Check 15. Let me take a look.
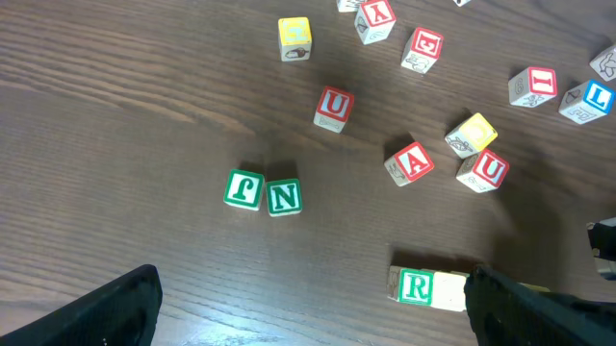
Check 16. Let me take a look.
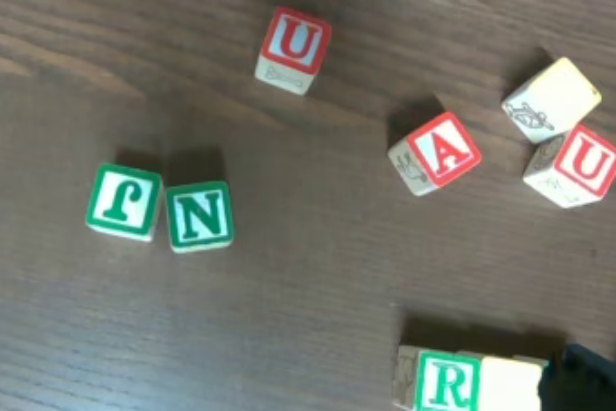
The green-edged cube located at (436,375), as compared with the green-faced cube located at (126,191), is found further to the right in the image.
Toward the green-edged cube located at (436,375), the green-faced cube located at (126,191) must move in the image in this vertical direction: down.
